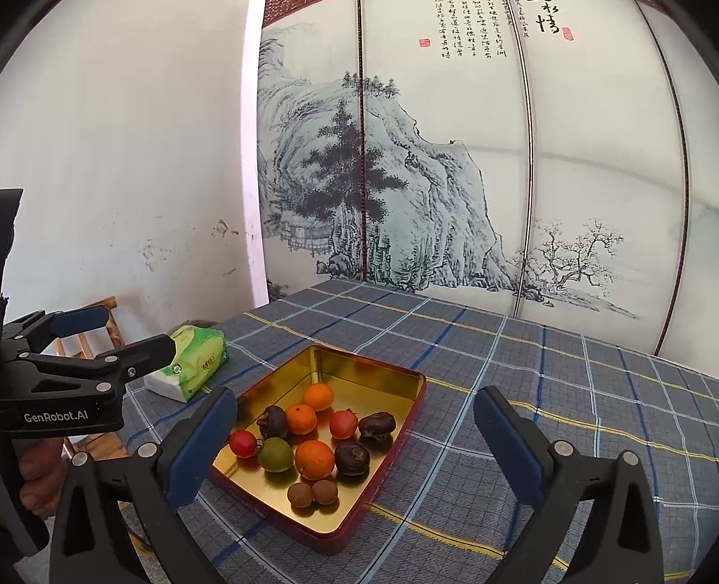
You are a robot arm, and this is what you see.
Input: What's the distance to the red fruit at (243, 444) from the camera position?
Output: The red fruit at (243, 444) appears at a camera distance of 248 mm.
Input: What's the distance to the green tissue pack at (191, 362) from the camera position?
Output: The green tissue pack at (191, 362) appears at a camera distance of 352 mm.
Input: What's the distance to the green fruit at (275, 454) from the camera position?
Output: The green fruit at (275, 454) appears at a camera distance of 235 mm.
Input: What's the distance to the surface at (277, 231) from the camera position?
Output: The surface at (277, 231) appears at a camera distance of 1081 mm.
